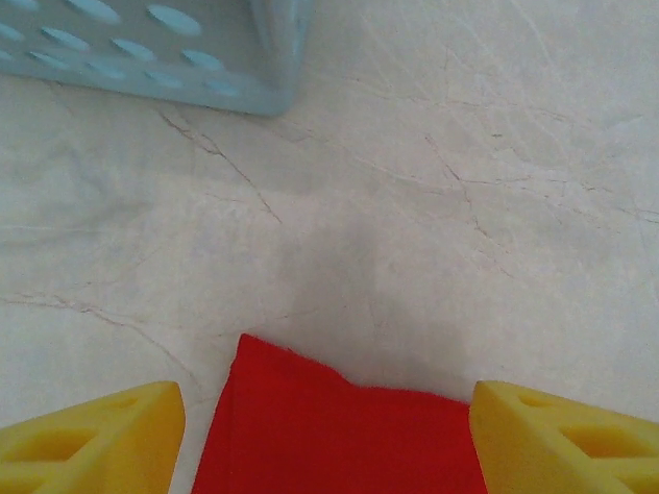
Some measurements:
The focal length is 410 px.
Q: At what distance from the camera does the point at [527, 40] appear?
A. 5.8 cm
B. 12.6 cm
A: B
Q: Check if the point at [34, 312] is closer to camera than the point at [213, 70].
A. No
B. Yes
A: A
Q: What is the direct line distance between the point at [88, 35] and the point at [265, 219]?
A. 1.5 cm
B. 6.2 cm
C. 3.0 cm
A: B
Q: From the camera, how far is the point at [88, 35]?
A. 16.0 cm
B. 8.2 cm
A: B
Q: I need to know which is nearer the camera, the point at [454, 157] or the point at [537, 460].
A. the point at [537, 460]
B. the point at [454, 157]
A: A
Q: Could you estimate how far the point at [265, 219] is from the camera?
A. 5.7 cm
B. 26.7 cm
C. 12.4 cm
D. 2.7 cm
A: C
